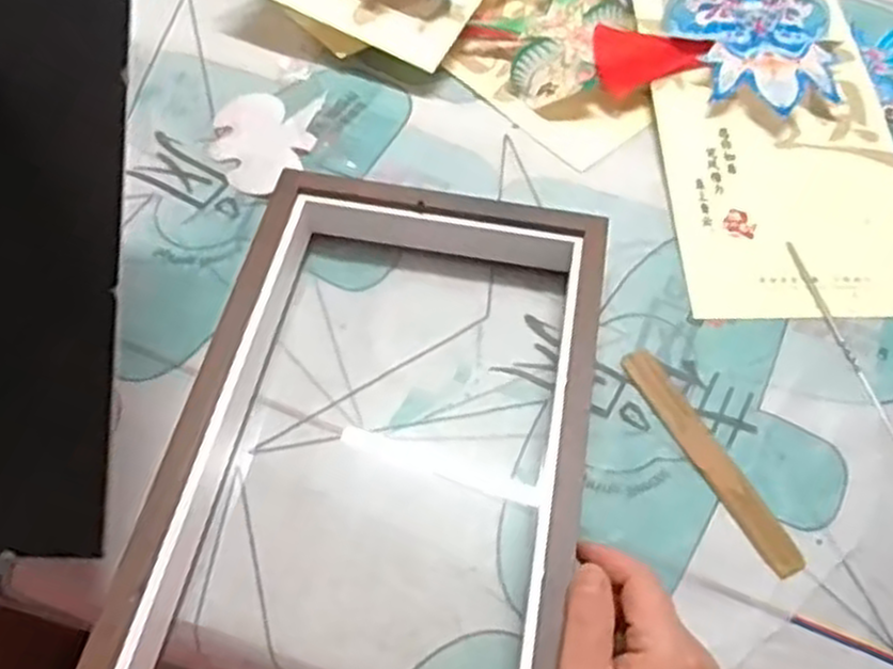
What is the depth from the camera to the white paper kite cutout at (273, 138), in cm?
56.4
